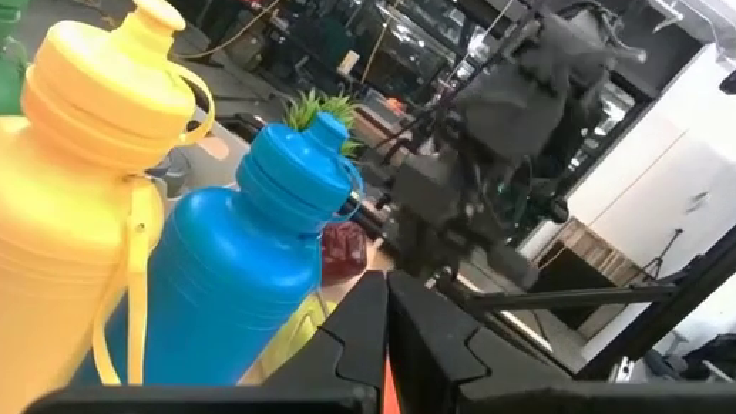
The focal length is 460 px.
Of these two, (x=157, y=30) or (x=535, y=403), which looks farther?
(x=157, y=30)

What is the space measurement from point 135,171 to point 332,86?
4698 millimetres

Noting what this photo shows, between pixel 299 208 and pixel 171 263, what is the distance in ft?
0.182

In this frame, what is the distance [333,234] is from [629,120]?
4905 mm

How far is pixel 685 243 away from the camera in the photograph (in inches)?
178.22

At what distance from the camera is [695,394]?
0.037m

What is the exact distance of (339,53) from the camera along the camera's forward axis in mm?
4622

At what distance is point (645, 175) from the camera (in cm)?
456.7

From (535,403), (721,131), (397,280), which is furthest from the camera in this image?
(721,131)

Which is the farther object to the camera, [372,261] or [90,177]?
[372,261]

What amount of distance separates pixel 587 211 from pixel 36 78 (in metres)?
5.170

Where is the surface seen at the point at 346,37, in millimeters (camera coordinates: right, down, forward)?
(-218, -1685, 4594)

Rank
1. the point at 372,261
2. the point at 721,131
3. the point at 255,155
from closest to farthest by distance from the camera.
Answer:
the point at 255,155 < the point at 372,261 < the point at 721,131

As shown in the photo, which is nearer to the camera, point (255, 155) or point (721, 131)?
point (255, 155)

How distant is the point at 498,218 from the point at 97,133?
33.7 cm

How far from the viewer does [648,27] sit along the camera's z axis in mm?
4458

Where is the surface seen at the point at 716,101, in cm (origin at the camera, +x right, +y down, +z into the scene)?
(317.6, -96.0, 432.2)

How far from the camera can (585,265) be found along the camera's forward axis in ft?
15.820

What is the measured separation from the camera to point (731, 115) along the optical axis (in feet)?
14.096

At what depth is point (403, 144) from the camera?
2.069 meters

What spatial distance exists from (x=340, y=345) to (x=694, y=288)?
0.811m

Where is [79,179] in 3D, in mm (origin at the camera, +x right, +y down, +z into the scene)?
(-92, -9, 142)

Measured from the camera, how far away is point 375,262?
698mm
